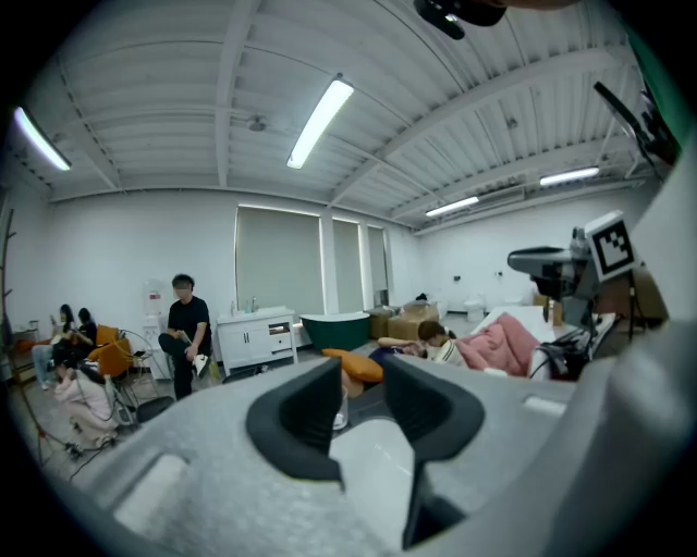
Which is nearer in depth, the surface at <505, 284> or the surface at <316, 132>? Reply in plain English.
The surface at <316, 132>, I think.
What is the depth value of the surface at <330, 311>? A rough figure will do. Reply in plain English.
I'd say 10 ft.
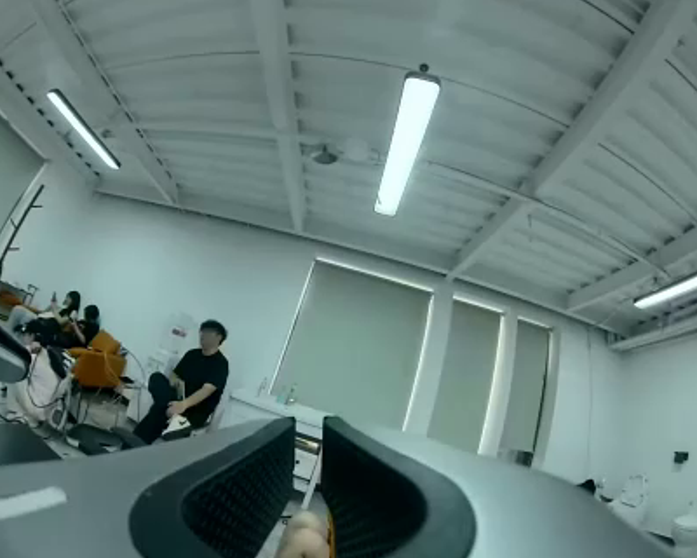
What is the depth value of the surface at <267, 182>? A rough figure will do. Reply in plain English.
I'd say 8 ft.
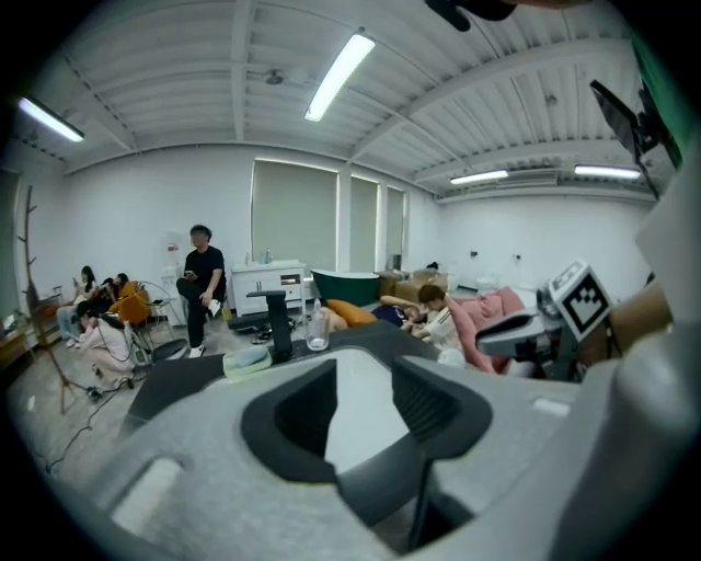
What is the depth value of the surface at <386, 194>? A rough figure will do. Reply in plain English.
I'd say 11 ft.
